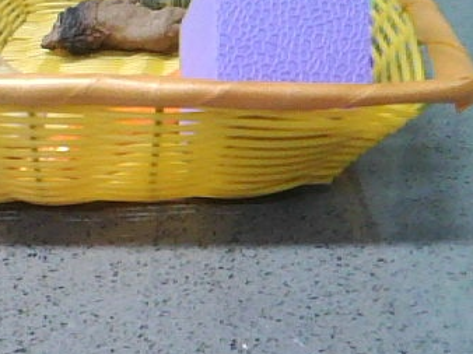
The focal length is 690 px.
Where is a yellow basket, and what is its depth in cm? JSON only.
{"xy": [69, 130], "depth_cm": 24.9}
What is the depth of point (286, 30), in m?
0.255
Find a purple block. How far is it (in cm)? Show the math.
Location: (267, 18)
Edges: (187, 16), (372, 19)
Span in pixels = sqrt((372 - 187)^2 + (19 - 16)^2) = 185 px
True span: about 7.4 cm
Depth = focal length * true span / span in pixels = 690 * 7.4 / 185 = 27.6 cm
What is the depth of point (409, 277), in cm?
25.0
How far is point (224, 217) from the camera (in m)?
0.294
